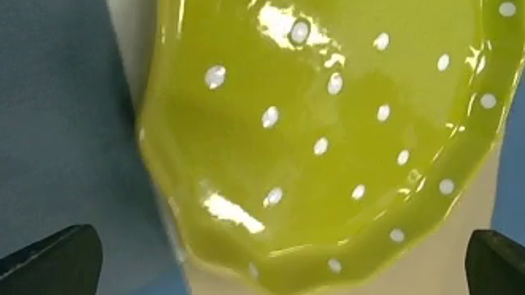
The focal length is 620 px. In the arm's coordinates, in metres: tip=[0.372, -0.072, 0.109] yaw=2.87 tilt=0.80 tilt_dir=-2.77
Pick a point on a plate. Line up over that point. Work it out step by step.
Plate: pixel (346, 0)
Going straight down, the gripper lands at: (156, 154)
Offset right in the picture ≈ 0.086 m
Offset up in the picture ≈ 0.037 m
Picture right, in the arm's axes = (cos(yaw), sin(yaw)) = (cos(2.87), sin(2.87)) = (-0.963, 0.268)
Picture up, in the arm's axes = (-sin(yaw), cos(yaw)) = (-0.268, -0.963)
Move = offset right × picture right + offset up × picture up = 0.086 × (-0.963, 0.268) + 0.037 × (-0.268, -0.963) = (-0.093, -0.013) m
Target = tip + move = (0.372, -0.072) + (-0.093, -0.013) = (0.279, -0.085) m
Distance to move = √((-0.093)² + (-0.013)²) = 0.094 m
Lined up to begin with (within 0.02 m)? 0.094 ≥ 0.02, so no
